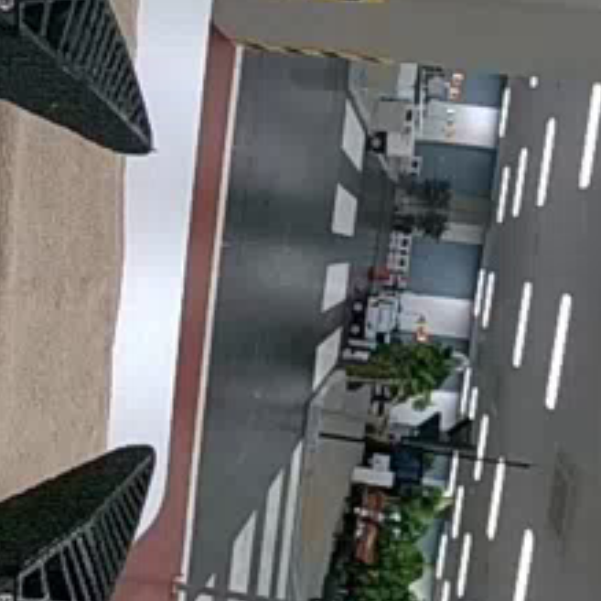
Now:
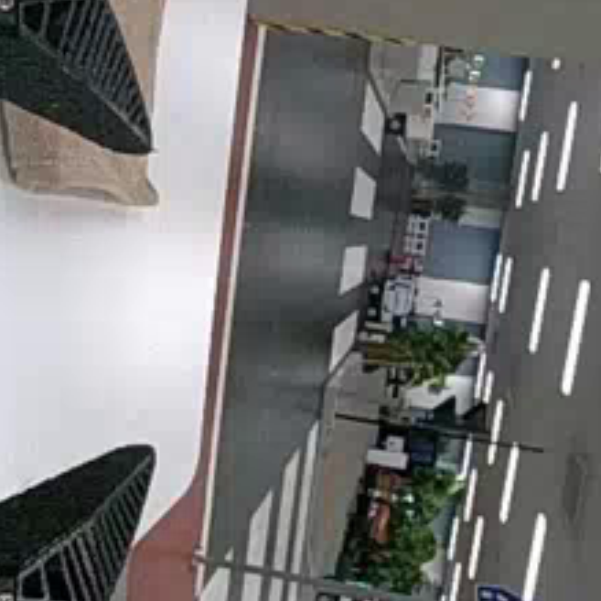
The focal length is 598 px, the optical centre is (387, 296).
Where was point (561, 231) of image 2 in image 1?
[542, 246]
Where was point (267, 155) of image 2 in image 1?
[246, 174]
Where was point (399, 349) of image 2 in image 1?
[383, 366]
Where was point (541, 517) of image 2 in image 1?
[529, 533]
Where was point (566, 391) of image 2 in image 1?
[550, 405]
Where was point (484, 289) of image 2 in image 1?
[467, 304]
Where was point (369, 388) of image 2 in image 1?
[353, 406]
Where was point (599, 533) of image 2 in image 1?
[586, 548]
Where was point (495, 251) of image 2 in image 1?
[477, 266]
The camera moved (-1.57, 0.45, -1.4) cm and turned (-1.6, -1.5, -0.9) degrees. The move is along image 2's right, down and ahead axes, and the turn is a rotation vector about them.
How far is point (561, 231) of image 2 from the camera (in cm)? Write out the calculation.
Same point in image 1: (542, 246)
Lens distortion: small
With the camera's turn undone = (542, 246) rotated by (1.6, 1.5, 0.9) degrees = (560, 231)
Parallax in x = 560 - 561 = -1 px, too small to triangulate
Depth by eye ≈ 842.3 cm
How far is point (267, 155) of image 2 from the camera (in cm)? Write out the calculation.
Same point in image 1: (246, 174)
Lens distortion: small
With the camera's turn undone = (246, 174) rotated by (1.6, 1.5, 0.9) degrees = (264, 155)
Parallax in x = 264 - 267 = -3 px, too small to triangulate
Depth by eye ≈ 357.6 cm
